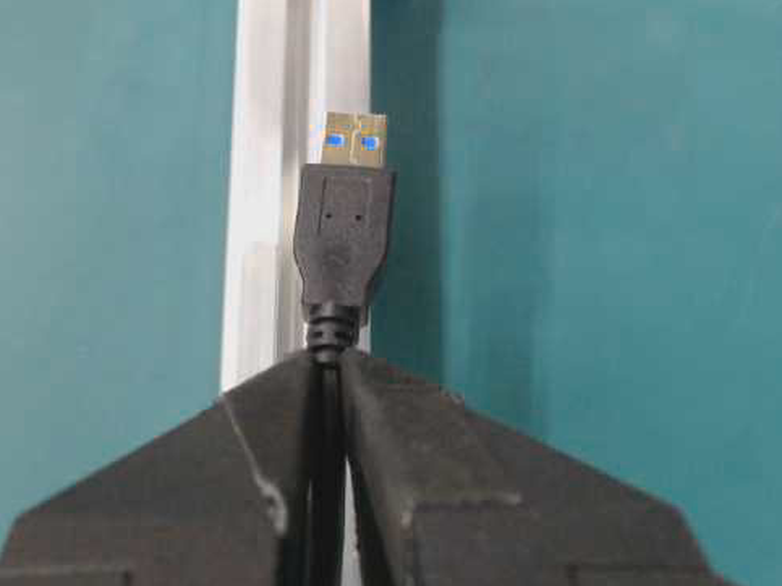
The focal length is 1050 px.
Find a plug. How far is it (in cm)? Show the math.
Position in the image: (344, 222)
Opposite edges: (296, 234), (387, 243)
Size in pixels = √((387 - 296)² + (243 - 234)²) = 91 px
Physical size ≈ 1.4 cm
Depth = focal length · physical size / size in pixels = 1050 · 1.4 / 91 = 16.2 cm
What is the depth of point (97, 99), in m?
0.26
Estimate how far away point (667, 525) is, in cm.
7.9
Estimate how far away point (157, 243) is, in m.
0.24
